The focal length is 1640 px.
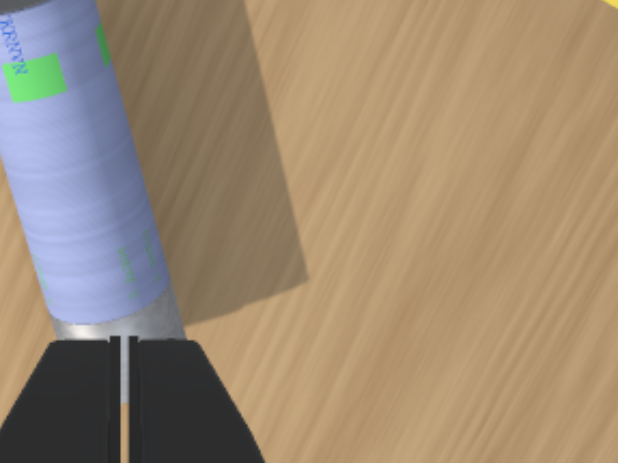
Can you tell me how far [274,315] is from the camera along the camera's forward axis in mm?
288

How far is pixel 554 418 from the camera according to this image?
0.303 meters

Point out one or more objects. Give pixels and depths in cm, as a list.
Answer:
- battery (69, 156): 24.8 cm

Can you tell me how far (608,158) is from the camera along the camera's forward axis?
28.1 cm

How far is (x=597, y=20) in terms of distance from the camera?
0.883 feet

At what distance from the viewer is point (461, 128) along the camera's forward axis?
27.6cm

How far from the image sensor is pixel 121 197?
0.838 feet
